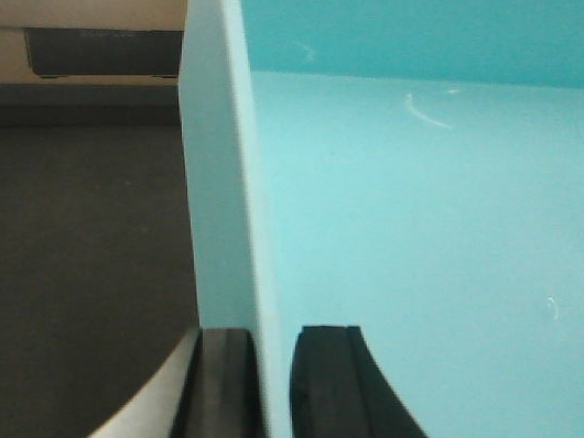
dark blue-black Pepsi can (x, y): No dark blue-black Pepsi can in this image.
camera range to the spot at (320, 12): 0.22 m.
camera proximity the spot at (409, 384) vs the spot at (310, 98): The spot at (409, 384).
bin in frame: YES.
